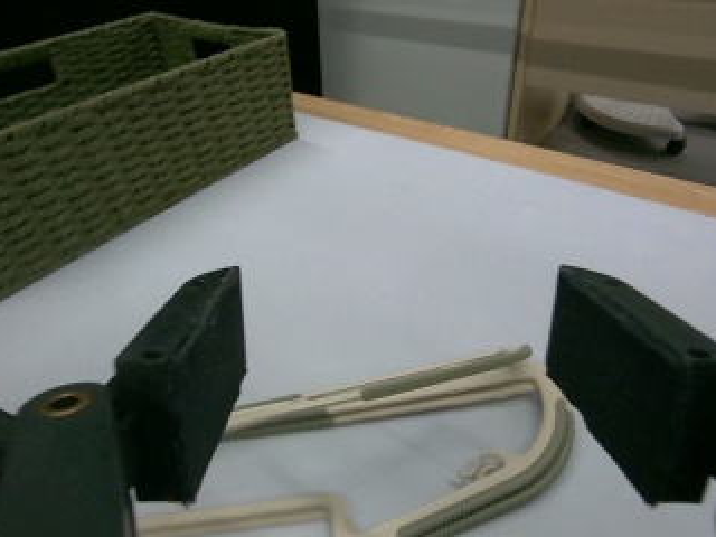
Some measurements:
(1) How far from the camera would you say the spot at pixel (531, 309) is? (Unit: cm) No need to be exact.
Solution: 34 centimeters
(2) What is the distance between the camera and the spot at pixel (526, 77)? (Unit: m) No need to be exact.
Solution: 1.47 meters
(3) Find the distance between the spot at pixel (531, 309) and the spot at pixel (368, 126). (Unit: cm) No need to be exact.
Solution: 38 centimeters
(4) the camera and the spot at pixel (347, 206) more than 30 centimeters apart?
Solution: Yep
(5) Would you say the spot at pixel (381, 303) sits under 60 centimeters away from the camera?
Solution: Yep
